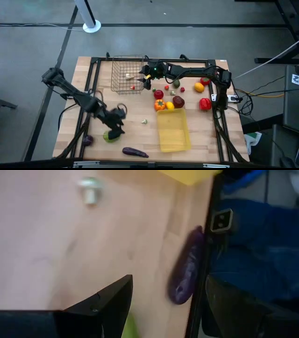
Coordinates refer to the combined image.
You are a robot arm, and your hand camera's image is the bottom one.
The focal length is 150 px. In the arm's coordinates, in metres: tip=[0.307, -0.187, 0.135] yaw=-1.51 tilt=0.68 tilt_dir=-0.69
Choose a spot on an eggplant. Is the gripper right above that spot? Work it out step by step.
Eggplant: pixel (185, 267)
Where the gripper would land: (113, 278)
Gap right in the picture ~ 0.128 m
Gap up in the picture ~ 0.018 m
Picture right, in the arm's axes = (cos(yaw), sin(yaw)) = (cos(-1.51), sin(-1.51)) = (0.061, -0.998)
Picture up, in the arm's axes = (-sin(yaw), cos(yaw)) = (0.998, 0.061)
Move = gap right * picture right + gap up * picture up = 0.128 * (0.061, -0.998) + 0.018 * (0.998, 0.061) = (0.026, -0.127) m
Goal = tip + move = (0.307, -0.187) + (0.026, -0.127) = (0.333, -0.314) m
Distance to move = sqrt(0.026**2 + (-0.127)**2) = 0.130 m
Lined up (within 0.02 m)? 0.130 >= 0.02, so no
